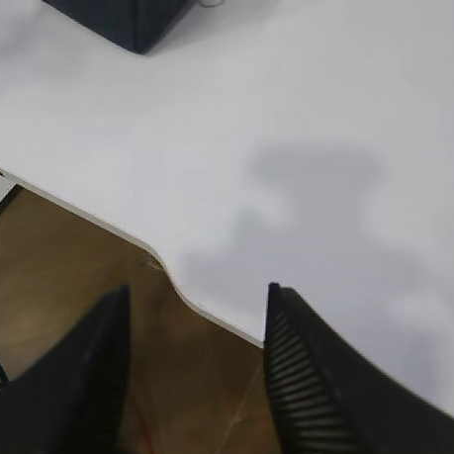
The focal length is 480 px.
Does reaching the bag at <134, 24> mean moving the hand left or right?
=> Hmm, left.
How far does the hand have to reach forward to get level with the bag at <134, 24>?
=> It's 36.7 cm.
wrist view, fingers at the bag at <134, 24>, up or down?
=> The answer is up.
